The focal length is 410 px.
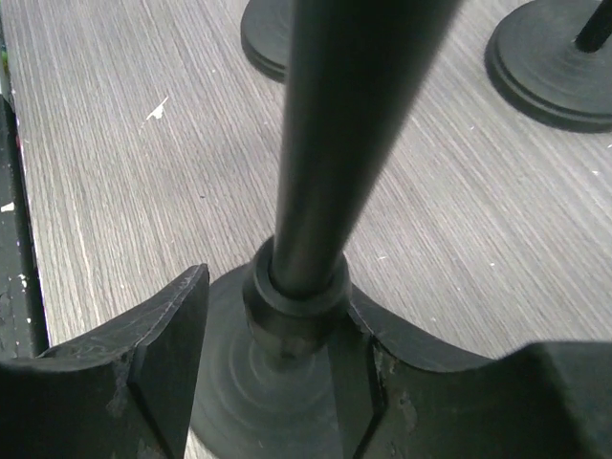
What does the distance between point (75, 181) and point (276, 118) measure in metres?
0.143

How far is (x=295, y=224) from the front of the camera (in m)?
0.068

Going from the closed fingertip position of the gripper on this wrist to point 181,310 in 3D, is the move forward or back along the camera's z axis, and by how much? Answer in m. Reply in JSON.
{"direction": "back", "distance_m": 0.046}

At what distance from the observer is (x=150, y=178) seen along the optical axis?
26.5 centimetres

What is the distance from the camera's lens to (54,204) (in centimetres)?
25.6

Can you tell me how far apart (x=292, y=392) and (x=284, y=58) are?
218 mm

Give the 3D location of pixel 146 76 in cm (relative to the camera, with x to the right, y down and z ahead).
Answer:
(-12.1, -11.6, 30.2)

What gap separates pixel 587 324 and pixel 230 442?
0.196m

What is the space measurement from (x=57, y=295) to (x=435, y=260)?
0.726 feet

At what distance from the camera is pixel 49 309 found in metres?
0.227

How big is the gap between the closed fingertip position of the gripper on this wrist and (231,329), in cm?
7.6

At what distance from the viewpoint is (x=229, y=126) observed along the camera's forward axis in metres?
0.283

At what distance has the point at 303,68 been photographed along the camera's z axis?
0.143 ft

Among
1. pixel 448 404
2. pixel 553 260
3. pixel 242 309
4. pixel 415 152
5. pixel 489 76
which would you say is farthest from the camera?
pixel 489 76

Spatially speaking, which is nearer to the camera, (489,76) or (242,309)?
(242,309)

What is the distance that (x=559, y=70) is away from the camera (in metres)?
0.283

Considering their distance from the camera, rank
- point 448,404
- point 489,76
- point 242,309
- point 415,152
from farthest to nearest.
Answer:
point 489,76 > point 415,152 > point 242,309 > point 448,404

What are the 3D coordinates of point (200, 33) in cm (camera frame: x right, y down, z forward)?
(-8.4, -15.5, 32.1)

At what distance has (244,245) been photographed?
0.246 metres

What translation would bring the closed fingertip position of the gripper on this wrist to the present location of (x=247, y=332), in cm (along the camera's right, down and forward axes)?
(-1.5, 3.6, 6.3)

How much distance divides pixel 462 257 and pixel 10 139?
1.031 feet

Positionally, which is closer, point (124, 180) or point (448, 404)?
point (448, 404)

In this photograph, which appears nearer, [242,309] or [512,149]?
[242,309]

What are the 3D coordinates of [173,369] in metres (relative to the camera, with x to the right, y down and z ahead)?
(-0.032, 0.034, 0.096)

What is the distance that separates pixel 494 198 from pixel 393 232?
0.222ft

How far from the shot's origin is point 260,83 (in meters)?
0.300

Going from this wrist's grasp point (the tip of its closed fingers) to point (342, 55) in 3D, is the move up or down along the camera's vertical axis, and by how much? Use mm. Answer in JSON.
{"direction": "up", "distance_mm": 34}
